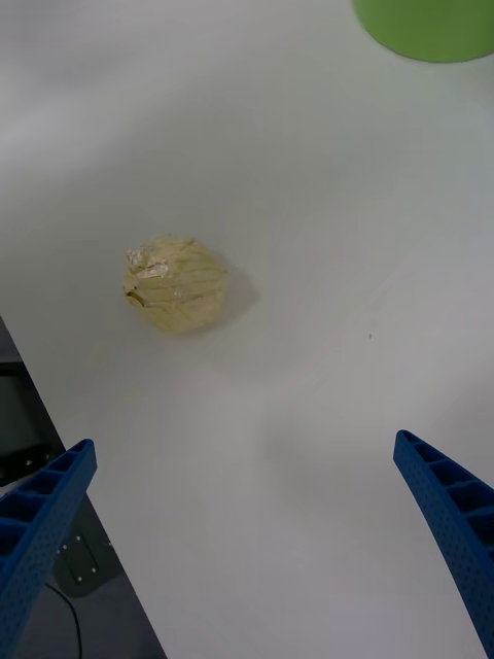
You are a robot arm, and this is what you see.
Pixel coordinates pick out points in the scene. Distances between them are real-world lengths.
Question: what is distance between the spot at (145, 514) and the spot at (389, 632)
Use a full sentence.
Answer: The spot at (389, 632) lies at a distance from the spot at (145, 514) of about 174 millimeters.

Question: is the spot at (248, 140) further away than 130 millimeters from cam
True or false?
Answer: true

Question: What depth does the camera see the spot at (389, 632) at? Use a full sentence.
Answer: The spot at (389, 632) appears at a camera distance of 248 millimeters.

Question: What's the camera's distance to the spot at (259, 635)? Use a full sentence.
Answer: In camera coordinates, the spot at (259, 635) has a depth of 260 millimeters.

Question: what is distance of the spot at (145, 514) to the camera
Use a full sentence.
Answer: Relative to the camera, the spot at (145, 514) sits at a depth of 284 millimeters.

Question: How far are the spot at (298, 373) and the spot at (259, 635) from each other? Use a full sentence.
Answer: The distance from the spot at (298, 373) to the spot at (259, 635) is 173 millimeters.

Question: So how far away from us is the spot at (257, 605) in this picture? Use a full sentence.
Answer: In this image, the depth of the spot at (257, 605) is roughly 263 millimeters.

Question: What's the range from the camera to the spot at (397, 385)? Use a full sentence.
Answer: The distance between the lens and the spot at (397, 385) is 267 millimeters.

